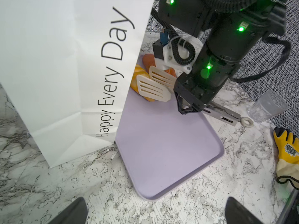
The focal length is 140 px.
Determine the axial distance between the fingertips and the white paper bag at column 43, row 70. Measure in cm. About 5.7 centimetres
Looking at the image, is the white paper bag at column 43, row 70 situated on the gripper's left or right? Left
